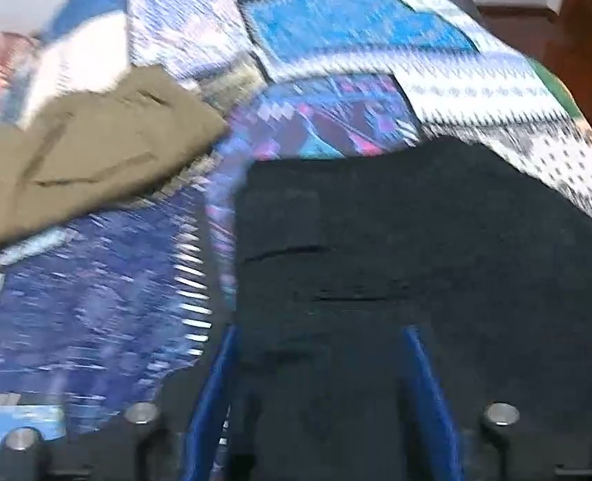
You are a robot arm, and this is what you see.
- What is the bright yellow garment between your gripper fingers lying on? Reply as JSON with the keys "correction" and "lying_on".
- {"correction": "the garment is black, not bright yellow", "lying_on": "a colourful patterned cover"}
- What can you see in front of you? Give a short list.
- Black garment, khaki-brown cloth, patterned bedspread, blue-edged gripper fingers
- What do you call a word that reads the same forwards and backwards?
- A palindrome
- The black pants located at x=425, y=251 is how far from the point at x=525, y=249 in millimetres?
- 57 mm
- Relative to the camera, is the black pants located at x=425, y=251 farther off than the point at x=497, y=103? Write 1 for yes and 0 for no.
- 0
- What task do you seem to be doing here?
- You seem to be handling clothes laid on a patterned cover, perhaps to fold or sort them.
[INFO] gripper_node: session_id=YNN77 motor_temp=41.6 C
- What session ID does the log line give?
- YNN77
